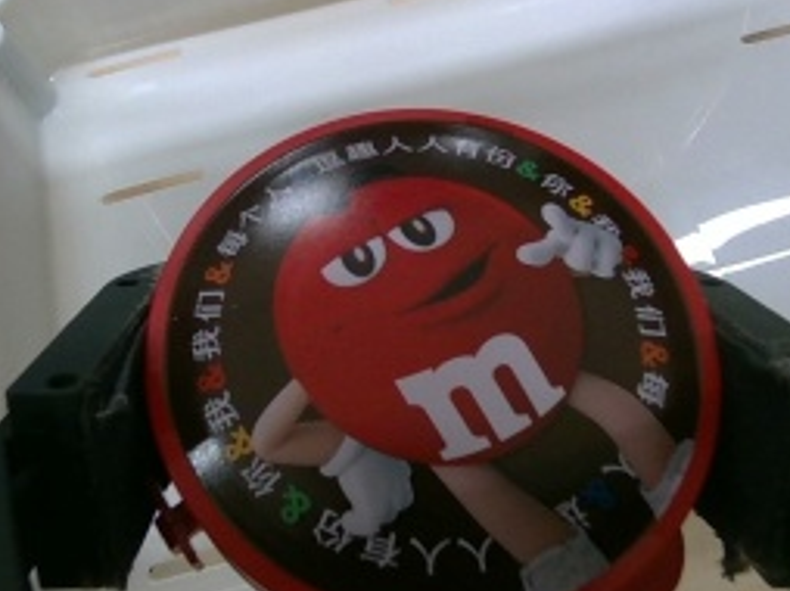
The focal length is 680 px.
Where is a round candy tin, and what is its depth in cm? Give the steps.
Location: (433, 390)
Edge pixels: (150, 367), (716, 367)
Span in pixels = 716 - 150 = 566 px
Actual span ≈ 6.5 cm
Distance = focal length * actual span / span in pixels = 680 * 6.5 / 566 = 7.8 cm
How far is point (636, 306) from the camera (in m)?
0.081
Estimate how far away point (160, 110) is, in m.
0.240
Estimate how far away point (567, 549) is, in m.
0.068
